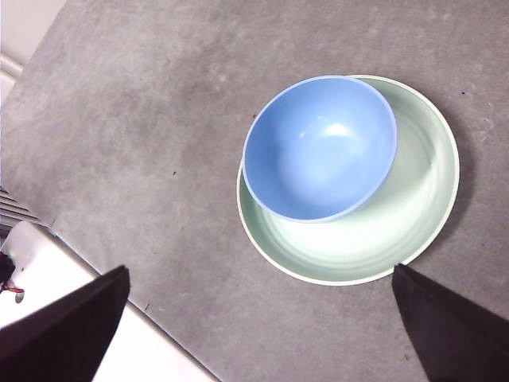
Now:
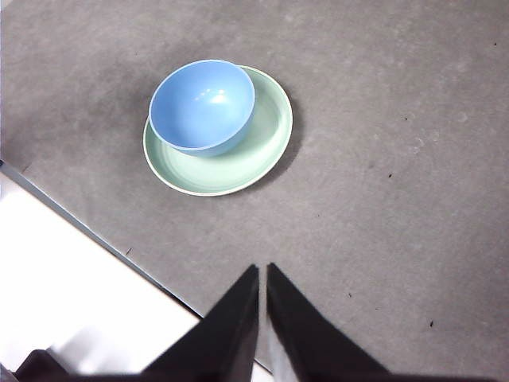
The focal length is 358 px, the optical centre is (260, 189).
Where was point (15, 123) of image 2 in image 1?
[43, 176]
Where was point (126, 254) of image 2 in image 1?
[145, 309]
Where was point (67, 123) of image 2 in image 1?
[85, 168]
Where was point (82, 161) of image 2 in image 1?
[99, 207]
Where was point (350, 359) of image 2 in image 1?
on the gripper
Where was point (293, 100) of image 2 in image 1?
hidden
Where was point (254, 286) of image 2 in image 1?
on the gripper
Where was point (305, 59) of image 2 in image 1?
[318, 41]
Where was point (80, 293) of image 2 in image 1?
[106, 356]
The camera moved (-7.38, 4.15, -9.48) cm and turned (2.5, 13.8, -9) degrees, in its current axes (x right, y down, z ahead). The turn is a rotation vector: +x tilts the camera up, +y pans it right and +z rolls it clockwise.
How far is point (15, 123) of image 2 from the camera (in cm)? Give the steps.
Match in image 1: (43, 176)
Lens distortion: small
With the camera's turn undone = (43, 176) rotated by (-2.5, -13.8, 9) degrees = (-92, 142)
Parallax in x = -92 - 15 = -107 px
Pixels from centre = -92 - 260 = -352 px
Depth = (focal length * move right - pixels from centre * move ahead) / parallax = (358 * (-7.38) - (-352) * (-9.48)) / (-107) = (-2642.04 - 3336.96) / (-107) = -5979 / (-107) = 55.9 cm
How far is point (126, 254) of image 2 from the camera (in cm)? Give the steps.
Match in image 1: (145, 309)
Lens distortion: small
With the camera's turn undone = (145, 309) rotated by (-2.5, -13.8, 9) degrees = (15, 313)
Parallax in x = 15 - 126 = -111 px
Pixels from centre = 15 - 260 = -245 px
Depth = (focal length * move right - pixels from centre * move ahead) / parallax = (358 * (-7.38) - (-245) * (-9.48)) / (-111) = (-2642.04 - 2322.6) / (-111) = -4964.64 / (-111) = 44.7 cm
